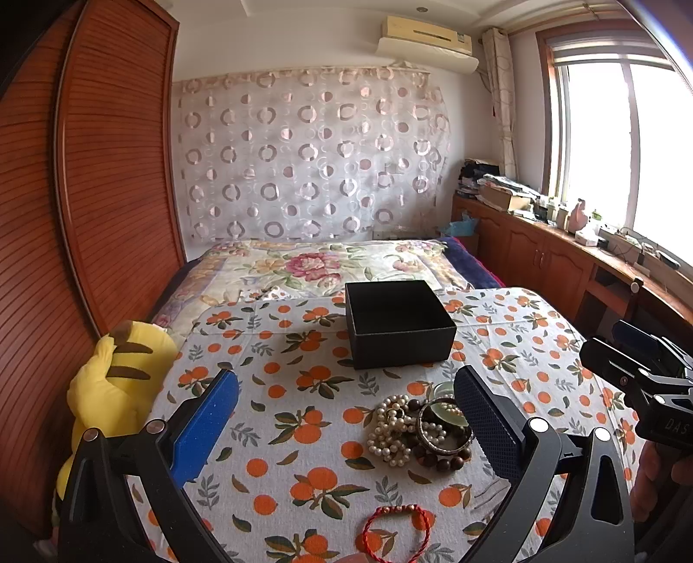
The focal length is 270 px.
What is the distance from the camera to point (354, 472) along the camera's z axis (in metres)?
0.205

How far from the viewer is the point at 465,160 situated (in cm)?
202.6

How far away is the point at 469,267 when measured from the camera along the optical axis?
1.252 m

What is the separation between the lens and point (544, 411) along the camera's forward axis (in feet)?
0.777

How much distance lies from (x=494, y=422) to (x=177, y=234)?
1455mm

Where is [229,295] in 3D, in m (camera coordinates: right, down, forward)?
(-0.453, 0.004, 0.966)

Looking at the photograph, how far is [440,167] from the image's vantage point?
2039mm

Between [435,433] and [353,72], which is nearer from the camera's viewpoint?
[435,433]

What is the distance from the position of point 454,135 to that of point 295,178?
145.0 cm

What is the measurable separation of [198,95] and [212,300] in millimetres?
1873

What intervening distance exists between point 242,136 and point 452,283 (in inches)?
73.26

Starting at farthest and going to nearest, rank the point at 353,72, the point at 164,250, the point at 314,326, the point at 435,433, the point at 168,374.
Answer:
the point at 353,72 → the point at 164,250 → the point at 314,326 → the point at 168,374 → the point at 435,433

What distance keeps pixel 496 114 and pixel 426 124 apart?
0.648 metres

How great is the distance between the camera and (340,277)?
1.153m

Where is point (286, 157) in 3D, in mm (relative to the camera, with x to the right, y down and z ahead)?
(-467, -1079, 1871)

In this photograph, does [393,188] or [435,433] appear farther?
[393,188]

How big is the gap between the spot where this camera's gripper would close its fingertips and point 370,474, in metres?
0.150

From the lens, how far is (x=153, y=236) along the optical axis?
92.3cm

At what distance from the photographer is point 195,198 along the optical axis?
6.175 feet

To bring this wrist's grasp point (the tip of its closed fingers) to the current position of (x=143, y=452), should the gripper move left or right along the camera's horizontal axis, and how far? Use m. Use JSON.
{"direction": "left", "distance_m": 0.056}

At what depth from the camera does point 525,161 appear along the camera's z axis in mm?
1629

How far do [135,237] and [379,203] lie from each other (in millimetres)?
1848

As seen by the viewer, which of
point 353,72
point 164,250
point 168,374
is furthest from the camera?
point 353,72

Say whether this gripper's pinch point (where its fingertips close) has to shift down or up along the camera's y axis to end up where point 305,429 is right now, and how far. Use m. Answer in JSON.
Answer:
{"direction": "down", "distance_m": 0.104}

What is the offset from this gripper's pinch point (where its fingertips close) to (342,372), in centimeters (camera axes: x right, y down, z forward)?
(-0.4, 6.1, 19.0)

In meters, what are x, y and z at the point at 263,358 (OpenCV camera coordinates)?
(-0.110, 0.086, 0.339)

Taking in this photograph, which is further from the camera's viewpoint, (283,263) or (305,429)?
(283,263)
